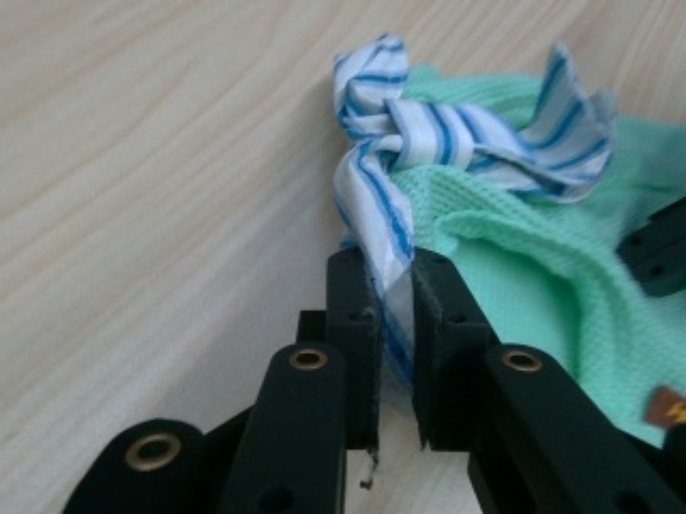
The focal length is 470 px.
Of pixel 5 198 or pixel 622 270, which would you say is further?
pixel 5 198

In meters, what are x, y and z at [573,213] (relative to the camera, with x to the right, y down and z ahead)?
(0.084, -0.016, 0.168)

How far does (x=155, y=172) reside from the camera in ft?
0.55

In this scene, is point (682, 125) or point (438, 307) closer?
point (438, 307)

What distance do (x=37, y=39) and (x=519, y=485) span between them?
234 mm

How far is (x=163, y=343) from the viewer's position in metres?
0.14

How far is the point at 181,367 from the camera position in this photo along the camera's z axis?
0.14 metres

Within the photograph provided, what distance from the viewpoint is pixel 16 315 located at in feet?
0.46

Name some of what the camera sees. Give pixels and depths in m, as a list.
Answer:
- striped blue-and-white collar (449, 129): 0.143 m

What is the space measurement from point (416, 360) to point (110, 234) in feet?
0.38

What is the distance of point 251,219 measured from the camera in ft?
0.54

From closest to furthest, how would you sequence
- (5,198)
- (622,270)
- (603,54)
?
(622,270), (5,198), (603,54)

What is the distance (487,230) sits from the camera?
143 millimetres

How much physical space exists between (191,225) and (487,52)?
15.9cm

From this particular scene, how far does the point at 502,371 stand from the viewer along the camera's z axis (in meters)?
0.07

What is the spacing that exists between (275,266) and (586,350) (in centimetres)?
9.9

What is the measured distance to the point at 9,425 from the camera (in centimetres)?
12.5

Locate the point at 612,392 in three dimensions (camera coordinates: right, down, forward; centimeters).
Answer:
(7.5, 3.8, 12.8)
